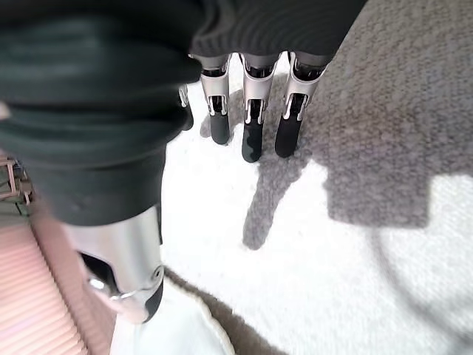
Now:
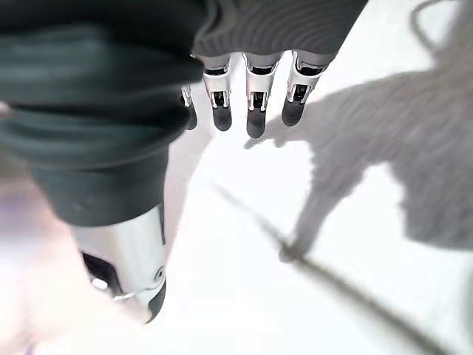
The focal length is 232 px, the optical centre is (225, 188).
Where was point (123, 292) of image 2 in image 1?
on the gripper
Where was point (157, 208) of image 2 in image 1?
on the gripper
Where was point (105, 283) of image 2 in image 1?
on the gripper
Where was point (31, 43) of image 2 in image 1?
on the gripper
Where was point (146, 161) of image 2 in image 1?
on the gripper
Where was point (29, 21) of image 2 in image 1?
on the gripper
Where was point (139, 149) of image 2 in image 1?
on the gripper
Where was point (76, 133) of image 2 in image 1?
on the gripper
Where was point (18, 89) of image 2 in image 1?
on the gripper
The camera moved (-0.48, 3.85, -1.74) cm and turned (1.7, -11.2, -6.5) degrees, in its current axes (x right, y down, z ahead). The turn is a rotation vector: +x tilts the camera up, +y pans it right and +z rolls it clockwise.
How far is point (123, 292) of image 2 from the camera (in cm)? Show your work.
In image 1: it moves with the camera, so can't triangulate
Estimated depth: about 7.7 cm
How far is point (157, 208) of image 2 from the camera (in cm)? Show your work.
In image 1: it moves with the camera, so can't triangulate
Estimated depth: about 7.0 cm
